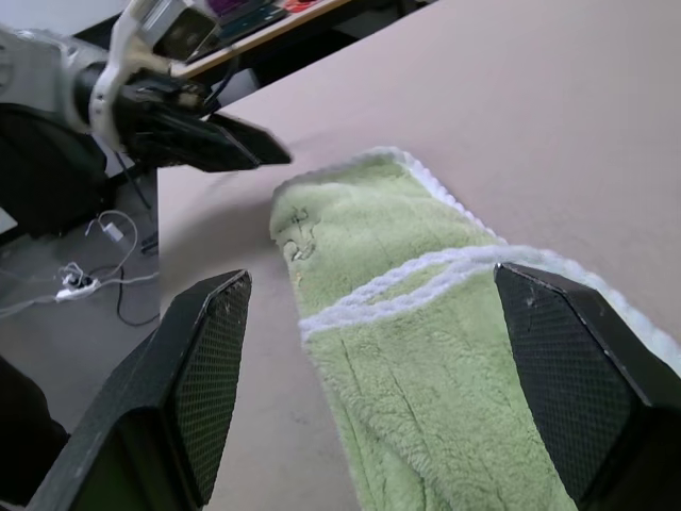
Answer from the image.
<question>What's the distance from my viewpoint to the surface at (142, 27)?</question>
<answer>25.0 cm.</answer>
<question>Can you tell how far the surface at (559, 268) is from the camera?</question>
<answer>18.5 cm.</answer>
<question>Estimate depth: the surface at (181, 395).</question>
<answer>6.1 cm.</answer>
<question>Roughly how far is the surface at (142, 27) from the surface at (392, 340) in the actual scene?</question>
<answer>23.8 cm.</answer>
<question>distance from the surface at (402, 429) to the surface at (559, 268)?</question>
<answer>10.0 cm.</answer>
